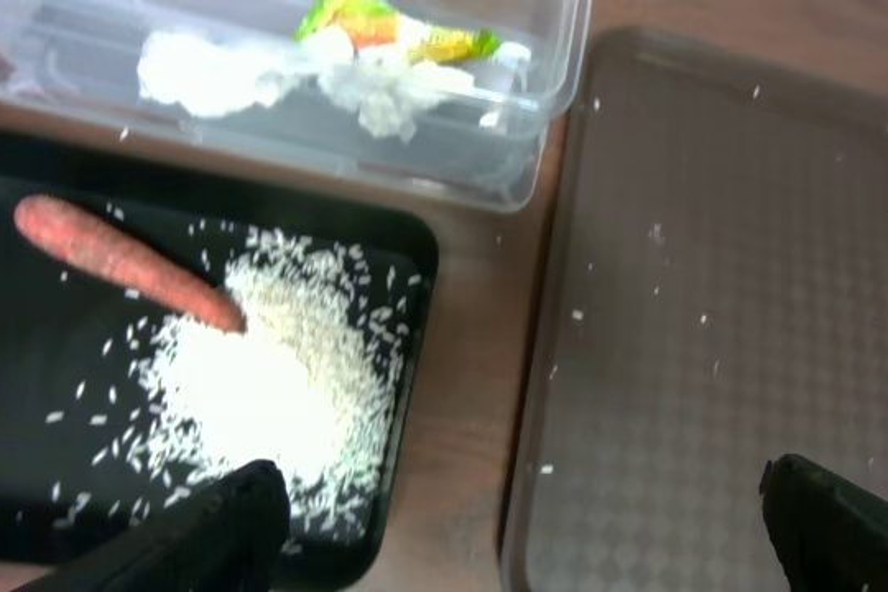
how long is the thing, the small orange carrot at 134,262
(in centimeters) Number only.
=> 12.5
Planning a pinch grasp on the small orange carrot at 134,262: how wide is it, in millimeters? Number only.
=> 24
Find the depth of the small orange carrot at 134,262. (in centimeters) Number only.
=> 27.0
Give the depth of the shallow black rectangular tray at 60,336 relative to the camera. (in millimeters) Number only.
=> 273
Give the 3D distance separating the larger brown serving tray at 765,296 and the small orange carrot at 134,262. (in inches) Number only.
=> 14.7
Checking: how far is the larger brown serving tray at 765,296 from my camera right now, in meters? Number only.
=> 0.357
